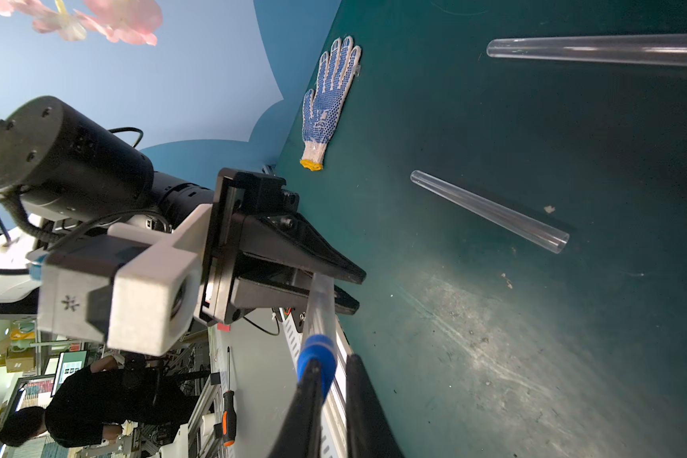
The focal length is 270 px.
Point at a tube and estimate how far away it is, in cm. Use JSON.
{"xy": [538, 232], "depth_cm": 20.5}
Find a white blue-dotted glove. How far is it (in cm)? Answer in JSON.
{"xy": [323, 103], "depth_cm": 48.8}
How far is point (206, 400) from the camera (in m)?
0.759
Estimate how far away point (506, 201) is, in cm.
22.6
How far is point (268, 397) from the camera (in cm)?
50.1
